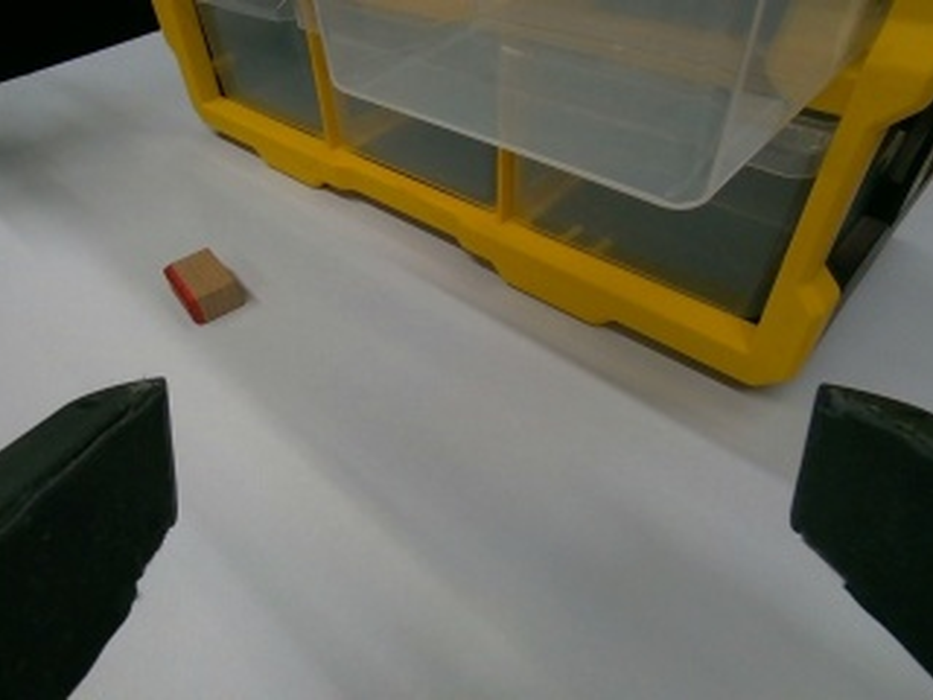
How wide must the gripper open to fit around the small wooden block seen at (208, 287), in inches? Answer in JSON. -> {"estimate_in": 1.1}
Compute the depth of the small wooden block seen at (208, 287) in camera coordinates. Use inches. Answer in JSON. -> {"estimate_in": 11.6}
